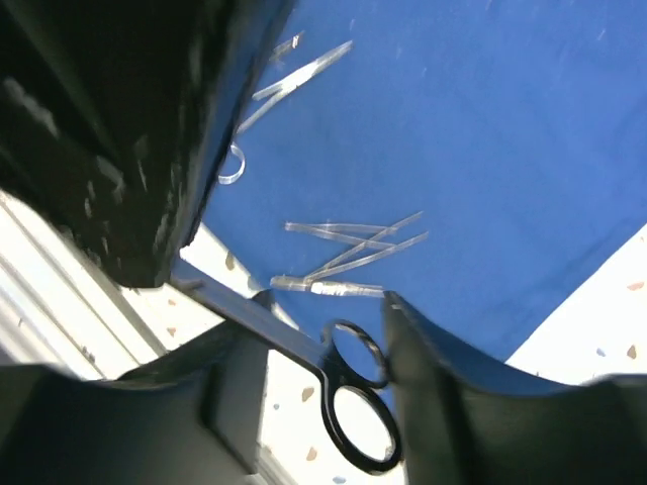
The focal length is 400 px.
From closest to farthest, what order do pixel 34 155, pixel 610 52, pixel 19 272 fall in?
pixel 34 155, pixel 19 272, pixel 610 52

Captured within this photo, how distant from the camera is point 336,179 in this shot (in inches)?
13.57

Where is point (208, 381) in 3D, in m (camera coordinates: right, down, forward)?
(-0.021, 0.023, 0.069)

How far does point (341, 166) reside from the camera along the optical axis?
34.4 cm

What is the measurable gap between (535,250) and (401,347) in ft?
1.102

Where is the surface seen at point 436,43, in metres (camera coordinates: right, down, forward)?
(0.091, -0.179, 0.344)

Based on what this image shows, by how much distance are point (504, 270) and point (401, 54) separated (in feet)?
0.724

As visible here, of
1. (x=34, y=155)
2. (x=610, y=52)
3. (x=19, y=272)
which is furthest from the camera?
(x=610, y=52)

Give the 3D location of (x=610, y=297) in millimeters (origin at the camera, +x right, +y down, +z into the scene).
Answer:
(293, 51, 414)

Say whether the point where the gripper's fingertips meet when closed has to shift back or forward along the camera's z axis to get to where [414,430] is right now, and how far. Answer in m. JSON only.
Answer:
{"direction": "back", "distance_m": 0.059}

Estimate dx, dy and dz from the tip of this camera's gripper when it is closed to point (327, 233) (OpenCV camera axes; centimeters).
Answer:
(-0.3, -3.1, 20.0)

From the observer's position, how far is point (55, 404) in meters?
0.036

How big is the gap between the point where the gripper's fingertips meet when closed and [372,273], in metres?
0.215

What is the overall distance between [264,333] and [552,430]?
0.079 meters

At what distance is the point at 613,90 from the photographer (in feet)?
1.239

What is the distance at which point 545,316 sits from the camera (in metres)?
0.393

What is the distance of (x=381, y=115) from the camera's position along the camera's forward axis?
344 mm

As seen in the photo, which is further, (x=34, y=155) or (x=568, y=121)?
(x=568, y=121)

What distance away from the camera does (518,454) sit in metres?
0.047

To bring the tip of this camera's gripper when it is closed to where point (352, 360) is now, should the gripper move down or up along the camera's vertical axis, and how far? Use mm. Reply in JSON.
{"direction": "down", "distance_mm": 83}

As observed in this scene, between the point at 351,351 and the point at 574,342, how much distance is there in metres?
0.244

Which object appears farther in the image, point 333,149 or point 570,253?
point 570,253

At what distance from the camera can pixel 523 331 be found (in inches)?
15.31

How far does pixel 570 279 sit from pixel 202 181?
1.389 feet

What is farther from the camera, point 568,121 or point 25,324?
point 568,121

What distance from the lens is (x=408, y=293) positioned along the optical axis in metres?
0.369

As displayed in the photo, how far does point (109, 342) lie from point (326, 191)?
0.225 m
